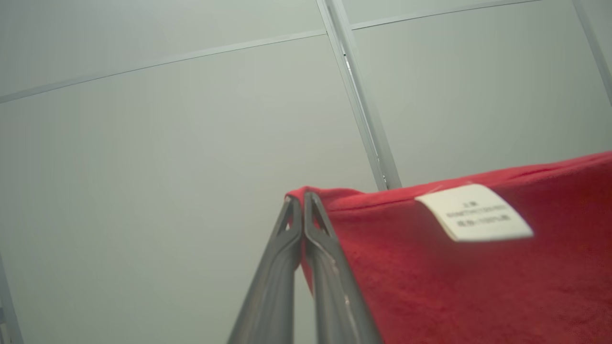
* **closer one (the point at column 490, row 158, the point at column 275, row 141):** The point at column 275, row 141
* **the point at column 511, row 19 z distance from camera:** 80.9 centimetres
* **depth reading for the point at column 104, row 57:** 56.6 centimetres
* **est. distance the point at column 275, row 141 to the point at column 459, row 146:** 58.0 centimetres
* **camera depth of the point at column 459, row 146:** 73.8 centimetres
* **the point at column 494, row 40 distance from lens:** 79.0 centimetres
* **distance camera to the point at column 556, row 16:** 80.3 centimetres
